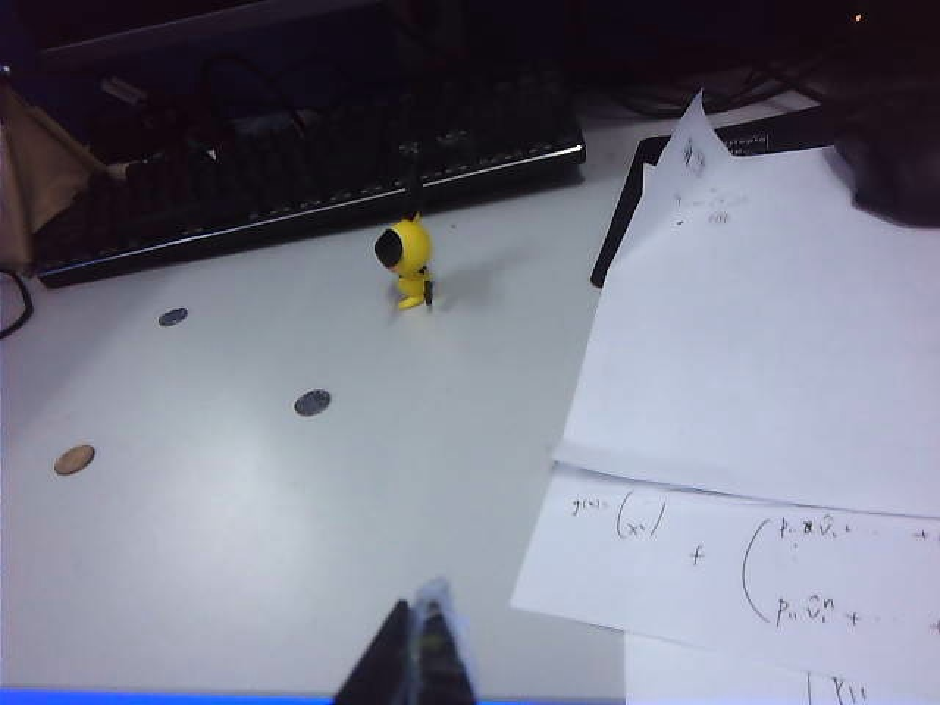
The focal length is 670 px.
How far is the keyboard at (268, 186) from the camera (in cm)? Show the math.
Physical size ≈ 42.4 cm
Endpoints: (36, 244), (573, 111)
Size in the image = √((573 − 36)² + (244 − 111)²) = 553 px
Depth = focal length × physical size / size in the image = 670 × 42.4 / 553 = 51.4 cm
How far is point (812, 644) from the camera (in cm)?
20.6
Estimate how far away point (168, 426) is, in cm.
35.9
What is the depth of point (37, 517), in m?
0.322
